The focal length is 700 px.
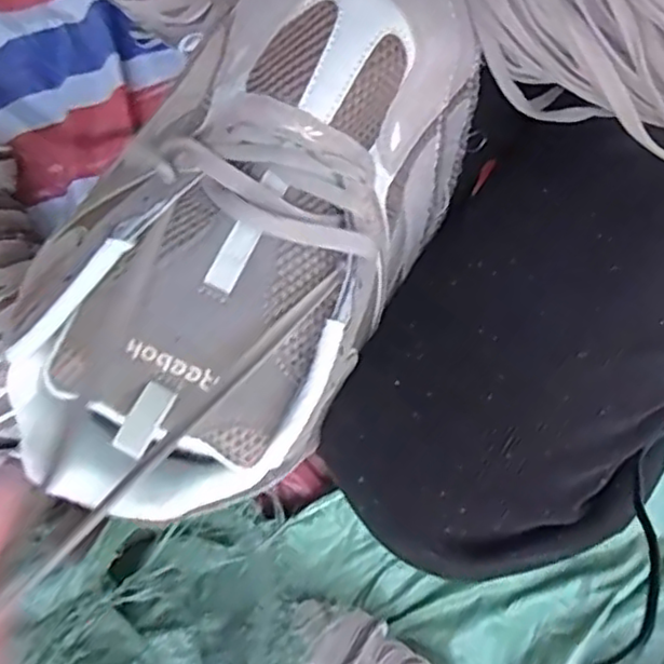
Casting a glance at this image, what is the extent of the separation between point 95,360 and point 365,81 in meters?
0.142

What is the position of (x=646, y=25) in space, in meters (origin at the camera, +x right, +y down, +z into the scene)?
(0.123, -0.120, 0.250)

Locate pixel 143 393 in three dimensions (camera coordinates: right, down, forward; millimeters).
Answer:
(-64, 19, 258)

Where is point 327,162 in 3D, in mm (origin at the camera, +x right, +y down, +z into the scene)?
(-2, -67, 273)

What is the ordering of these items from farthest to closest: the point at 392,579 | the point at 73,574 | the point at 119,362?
the point at 392,579, the point at 73,574, the point at 119,362

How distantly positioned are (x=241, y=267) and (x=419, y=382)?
0.080 metres

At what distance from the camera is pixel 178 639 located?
61.8cm

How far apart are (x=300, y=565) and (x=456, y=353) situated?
0.483 metres

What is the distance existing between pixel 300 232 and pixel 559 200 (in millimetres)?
111

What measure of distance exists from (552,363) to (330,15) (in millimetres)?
159

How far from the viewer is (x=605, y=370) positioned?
26.8 centimetres

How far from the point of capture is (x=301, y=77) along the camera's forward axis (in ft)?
0.870

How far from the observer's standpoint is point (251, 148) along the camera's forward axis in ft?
0.879

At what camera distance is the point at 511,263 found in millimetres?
278

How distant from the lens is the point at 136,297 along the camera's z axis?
258 millimetres

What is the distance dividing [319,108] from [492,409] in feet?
0.435

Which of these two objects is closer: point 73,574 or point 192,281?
point 192,281

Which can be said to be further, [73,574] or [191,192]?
[73,574]

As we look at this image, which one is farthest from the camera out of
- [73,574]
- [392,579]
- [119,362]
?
[392,579]

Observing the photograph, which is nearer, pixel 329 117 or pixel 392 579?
pixel 329 117

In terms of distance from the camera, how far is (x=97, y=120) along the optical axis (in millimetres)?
798

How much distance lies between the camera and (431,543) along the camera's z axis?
28.0cm

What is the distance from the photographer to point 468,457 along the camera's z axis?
26.3 centimetres
